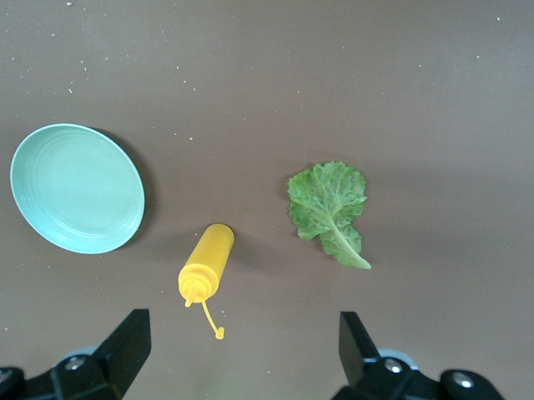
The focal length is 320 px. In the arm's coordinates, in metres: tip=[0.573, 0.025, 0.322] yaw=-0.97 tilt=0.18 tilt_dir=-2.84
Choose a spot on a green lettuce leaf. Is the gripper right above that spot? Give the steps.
Green lettuce leaf: pixel (327, 196)
Going straight down, the gripper lands at: (271, 179)
Gap right in the image ~ 0.081 m
Gap up in the image ~ -0.020 m
Image right, in the arm's axes = (cos(yaw), sin(yaw)) = (cos(-0.97), sin(-0.97)) = (0.565, -0.825)
Image up, in the arm's axes = (-sin(yaw), cos(yaw)) = (0.825, 0.565)
Move = gap right * image right + gap up * image up = 0.081 * (0.565, -0.825) + (-0.020) * (0.825, 0.565) = (0.029, -0.078) m
Goal = tip + move = (0.573, 0.025) + (0.029, -0.078) = (0.602, -0.053) m
Length of the move = sqrt(0.029**2 + (-0.078)**2) = 0.083 m
Lined up (within 0.02 m)? 0.083 >= 0.02, so no
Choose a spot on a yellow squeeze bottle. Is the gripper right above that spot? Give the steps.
Yellow squeeze bottle: pixel (201, 274)
Going straight down, the gripper lands at: (271, 179)
Gap right in the image ~ -0.074 m
Gap up in the image ~ -0.079 m
Image right, in the arm's axes = (cos(yaw), sin(yaw)) = (cos(-0.97), sin(-0.97)) = (0.565, -0.825)
Image up, in the arm's axes = (-sin(yaw), cos(yaw)) = (0.825, 0.565)
Move = gap right * image right + gap up * image up = -0.074 * (0.565, -0.825) + (-0.079) * (0.825, 0.565) = (-0.107, 0.016) m
Goal = tip + move = (0.573, 0.025) + (-0.107, 0.016) = (0.466, 0.041) m
Length of the move = sqrt((-0.107)**2 + 0.016**2) = 0.108 m
Lined up (within 0.02 m)? 0.108 >= 0.02, so no
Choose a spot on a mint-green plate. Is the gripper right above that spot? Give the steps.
Mint-green plate: pixel (77, 187)
Going straight down, the gripper lands at: (271, 179)
Gap right in the image ~ -0.296 m
Gap up in the image ~ -0.012 m
Image right, in the arm's axes = (cos(yaw), sin(yaw)) = (cos(-0.97), sin(-0.97)) = (0.565, -0.825)
Image up, in the arm's axes = (-sin(yaw), cos(yaw)) = (0.825, 0.565)
Move = gap right * image right + gap up * image up = -0.296 * (0.565, -0.825) + (-0.012) * (0.825, 0.565) = (-0.177, 0.237) m
Goal = tip + move = (0.573, 0.025) + (-0.177, 0.237) = (0.396, 0.262) m
Length of the move = sqrt((-0.177)**2 + 0.237**2) = 0.296 m
Lined up (within 0.02 m)? 0.296 >= 0.02, so no
